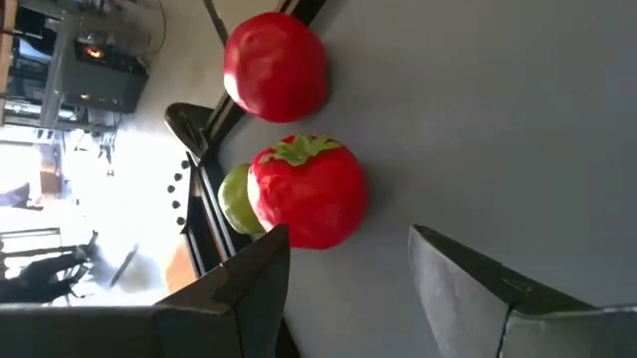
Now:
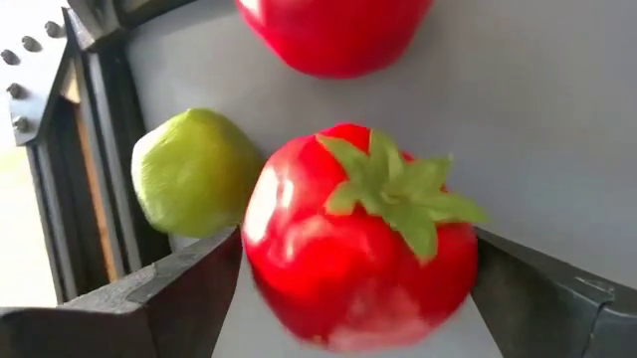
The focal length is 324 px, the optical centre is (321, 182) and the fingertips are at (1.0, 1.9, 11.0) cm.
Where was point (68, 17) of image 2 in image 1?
[189, 155]
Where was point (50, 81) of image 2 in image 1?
[187, 192]
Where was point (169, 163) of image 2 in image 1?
[231, 191]
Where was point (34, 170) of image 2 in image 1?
[187, 244]
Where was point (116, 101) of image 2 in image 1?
[216, 185]
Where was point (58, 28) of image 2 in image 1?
[186, 162]
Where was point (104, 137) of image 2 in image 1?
[212, 205]
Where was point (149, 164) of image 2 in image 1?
[224, 196]
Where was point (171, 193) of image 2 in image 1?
[234, 206]
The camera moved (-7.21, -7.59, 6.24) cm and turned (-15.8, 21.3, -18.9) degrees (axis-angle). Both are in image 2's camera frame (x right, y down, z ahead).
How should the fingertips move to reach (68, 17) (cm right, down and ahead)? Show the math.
In image 1: (189, 155)
Lens distortion: small
Corrected for the turn = (189, 155) rotated by (15.8, -21.3, 18.9) degrees = (34, -45)
Disparity in y = -45 − 17 = -62 px
Pixels from centre = -45 − 182 = -227 px
Depth = (focal length × move down − pixels from centre × move ahead) ÷ disparity = (324 × (-7.59) − (-227) × 6.24) ÷ (-62) = (-2459.16 − (-1416.48)) ÷ (-62) = -1042.68 ÷ (-62) = 16.8 cm
Right of the camera ≈ -13.3 cm
Down from the camera ≈ -8.7 cm
Offset = (right, down, depth) − fingertips = (-13.3, -8.7, 16.8) − (1.0, 1.9, 11.0) = (-14.3, -10.6, 5.8) cm
Between the fingers? no
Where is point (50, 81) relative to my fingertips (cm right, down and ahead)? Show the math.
In image 1: (187, 192)
Lens distortion: small
Corrected for the turn = (187, 192) rotated by (15.8, -21.3, 18.9) degrees = (21, 6)
Disparity in y = 6 − 81 = -75 px
Pixels from centre = 6 − 182 = -176 px
Depth = (focal length × move down − pixels from centre × move ahead) ÷ disparity = (324 × (-7.59) − (-176) × 6.24) ÷ (-75) = (-2459.16 − (-1098.24)) ÷ (-75) = -1360.92 ÷ (-75) = 18.1 cm
Right of the camera ≈ -15.4 cm
Down from the camera ≈ -5.8 cm
Offset = (right, down, depth) − fingertips = (-15.4, -5.8, 18.1) − (1.0, 1.9, 11.0) = (-16.4, -7.7, 7.1) cm
Between the fingers? no
